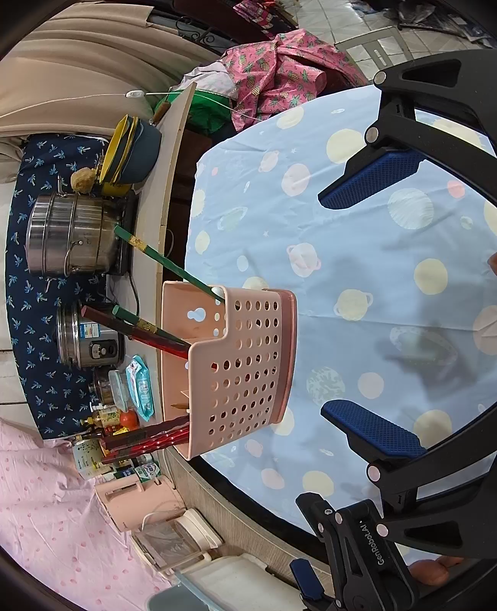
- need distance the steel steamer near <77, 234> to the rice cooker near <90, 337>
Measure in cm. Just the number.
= 35.0
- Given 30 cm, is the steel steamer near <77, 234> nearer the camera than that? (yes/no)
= No
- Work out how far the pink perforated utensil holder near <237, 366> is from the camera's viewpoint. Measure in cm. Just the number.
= 23.3
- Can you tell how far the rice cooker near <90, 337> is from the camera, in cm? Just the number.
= 66.1
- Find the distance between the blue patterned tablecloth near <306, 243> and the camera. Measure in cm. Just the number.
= 27.5
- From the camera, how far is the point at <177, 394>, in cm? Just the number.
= 25.1
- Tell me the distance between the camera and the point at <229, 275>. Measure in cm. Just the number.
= 37.5
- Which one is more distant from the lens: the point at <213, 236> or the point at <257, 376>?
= point at <213, 236>
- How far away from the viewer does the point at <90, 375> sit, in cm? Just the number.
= 93.2
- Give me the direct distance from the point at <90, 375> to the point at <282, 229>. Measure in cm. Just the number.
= 116.5
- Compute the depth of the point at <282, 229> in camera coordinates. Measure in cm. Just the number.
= 29.9
